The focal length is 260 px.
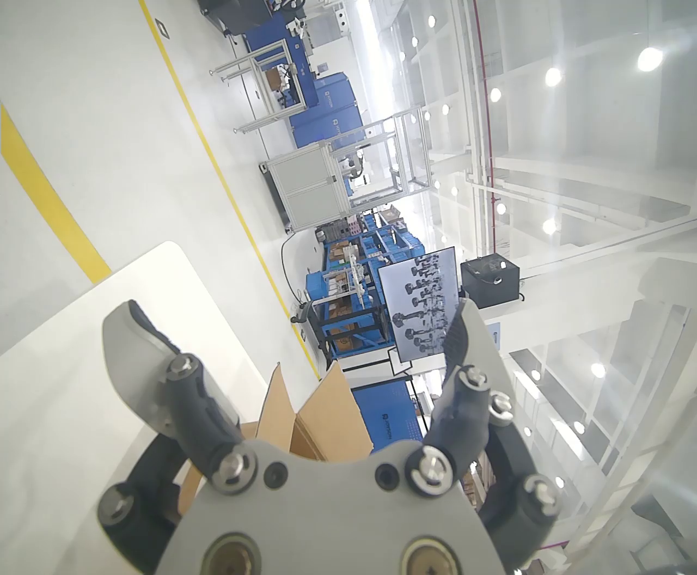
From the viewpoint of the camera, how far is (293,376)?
2.47 m

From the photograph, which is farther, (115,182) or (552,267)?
(552,267)

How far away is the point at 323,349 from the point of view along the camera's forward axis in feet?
10.98

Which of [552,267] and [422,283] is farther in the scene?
[552,267]

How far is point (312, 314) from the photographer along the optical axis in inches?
122.45

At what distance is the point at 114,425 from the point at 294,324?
8.517 feet

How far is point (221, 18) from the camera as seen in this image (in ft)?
9.15

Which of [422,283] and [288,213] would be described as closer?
[422,283]

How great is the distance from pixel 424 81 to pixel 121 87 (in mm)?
8134

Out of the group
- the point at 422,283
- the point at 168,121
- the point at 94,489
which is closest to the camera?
the point at 94,489

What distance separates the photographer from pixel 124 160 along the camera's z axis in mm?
1196

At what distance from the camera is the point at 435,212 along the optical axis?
7873mm

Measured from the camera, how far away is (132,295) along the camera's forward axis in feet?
1.19

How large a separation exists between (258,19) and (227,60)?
0.65m

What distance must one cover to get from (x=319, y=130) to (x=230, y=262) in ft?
20.06

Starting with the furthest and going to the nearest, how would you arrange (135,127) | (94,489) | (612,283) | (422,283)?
(612,283) > (422,283) > (135,127) > (94,489)

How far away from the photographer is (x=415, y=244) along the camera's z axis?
16.498 feet

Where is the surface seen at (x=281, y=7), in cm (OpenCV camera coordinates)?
(-76.8, -424.2, 357.5)

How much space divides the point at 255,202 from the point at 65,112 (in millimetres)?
1871

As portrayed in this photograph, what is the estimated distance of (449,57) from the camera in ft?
20.89

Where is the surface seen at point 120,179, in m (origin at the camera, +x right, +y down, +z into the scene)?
(-0.978, -0.517, 1.144)

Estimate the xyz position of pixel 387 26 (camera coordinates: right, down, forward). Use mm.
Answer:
(1393, -6772, 6225)

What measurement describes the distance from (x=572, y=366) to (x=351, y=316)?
543.0 centimetres
